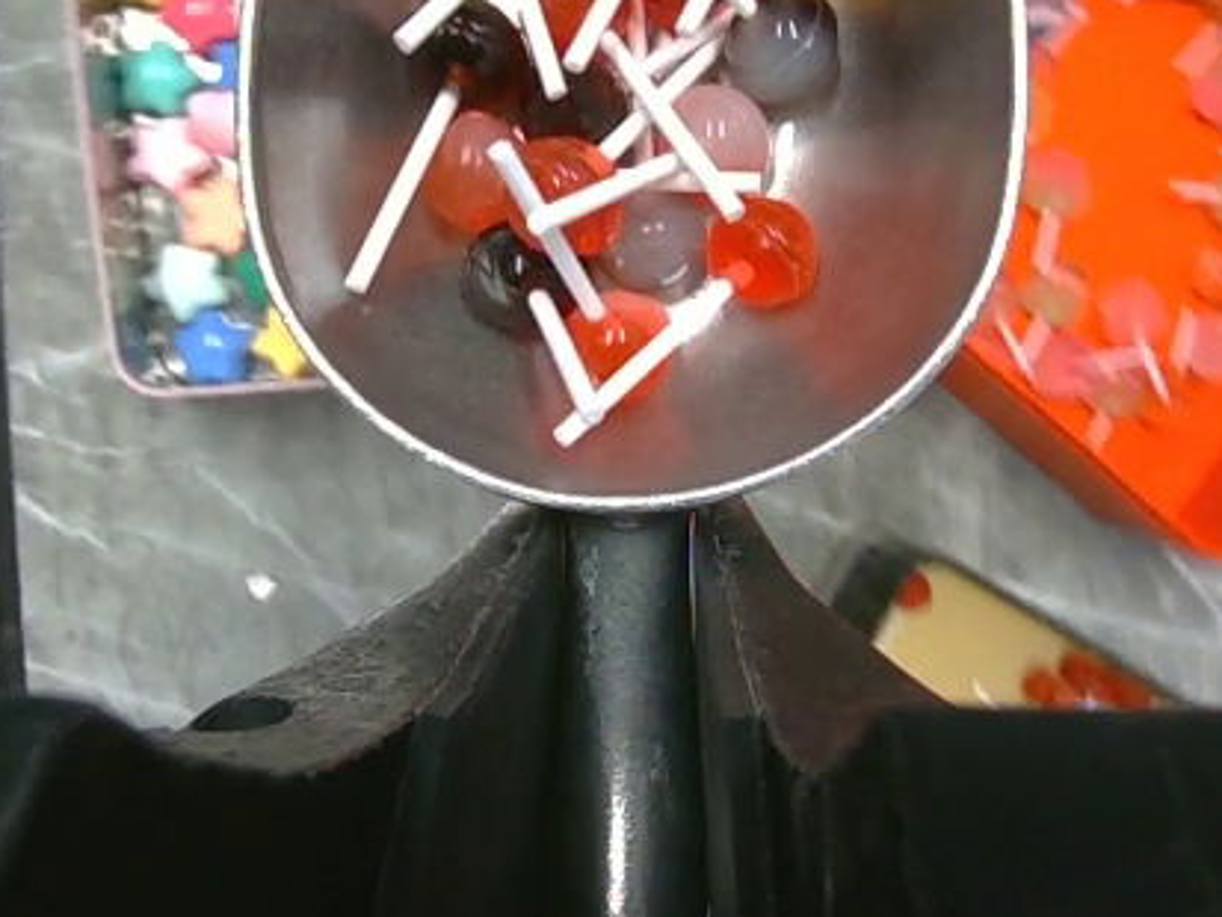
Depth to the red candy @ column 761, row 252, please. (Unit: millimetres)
I'd say 137 millimetres.
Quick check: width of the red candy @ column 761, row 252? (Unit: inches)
0.5 inches, roughly.
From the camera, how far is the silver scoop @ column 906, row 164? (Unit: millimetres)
About 131 millimetres.
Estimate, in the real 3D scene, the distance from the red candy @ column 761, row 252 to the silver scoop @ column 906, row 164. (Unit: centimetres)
Around 1.9 centimetres.
